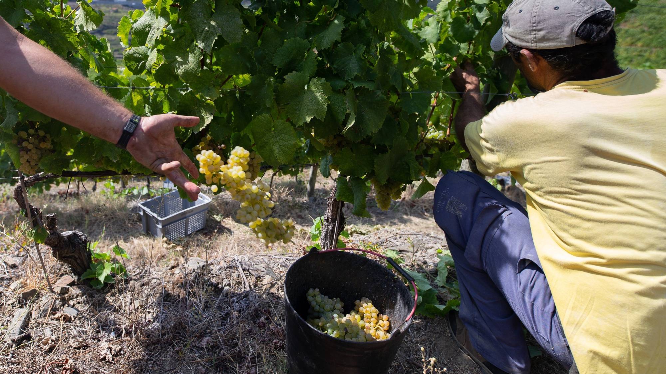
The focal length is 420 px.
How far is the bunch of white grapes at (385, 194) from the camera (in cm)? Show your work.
Edges: (386, 182), (386, 210)
Real size ≈ 16.0 cm
Size in the image = 210 - 182 = 28 px
Depth = focal length × real size / size in the image = 420 × 16.0 / 28 = 240.0 cm
